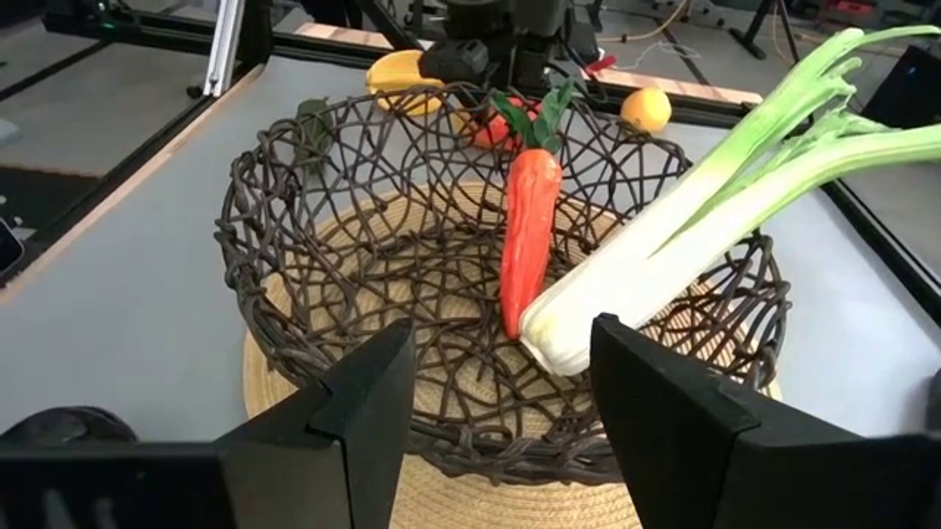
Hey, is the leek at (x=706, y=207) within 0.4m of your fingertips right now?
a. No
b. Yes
b
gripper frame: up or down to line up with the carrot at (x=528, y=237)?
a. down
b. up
a
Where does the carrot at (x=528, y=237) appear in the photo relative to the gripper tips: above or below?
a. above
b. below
a
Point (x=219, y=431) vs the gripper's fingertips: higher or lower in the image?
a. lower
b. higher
a
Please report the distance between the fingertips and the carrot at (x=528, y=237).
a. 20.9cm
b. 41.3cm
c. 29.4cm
a
